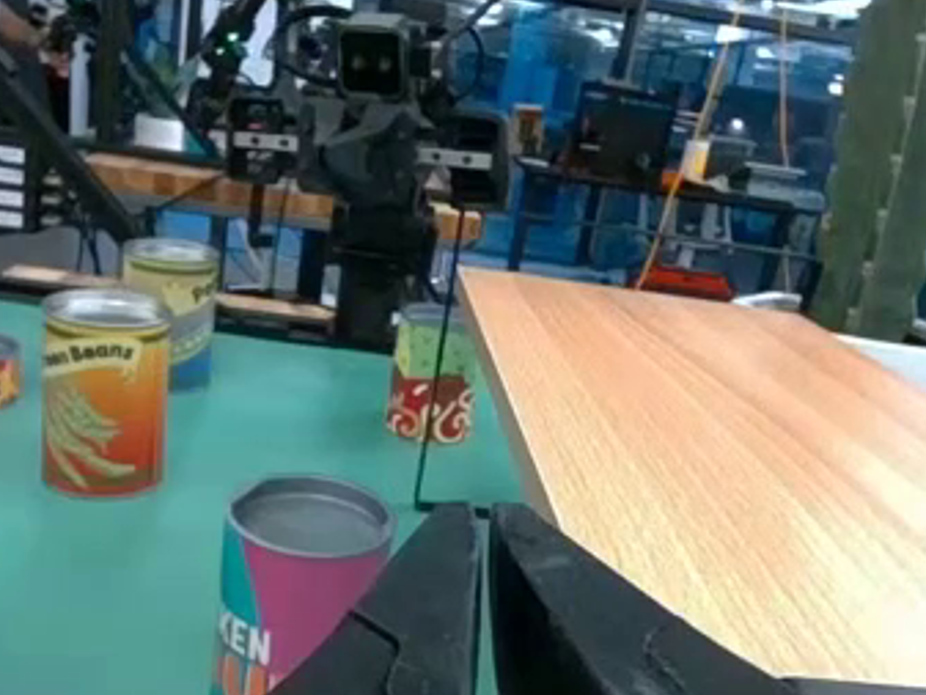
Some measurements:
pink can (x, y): (298, 591)
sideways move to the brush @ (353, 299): brush not visible
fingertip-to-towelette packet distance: no towelette packet in view
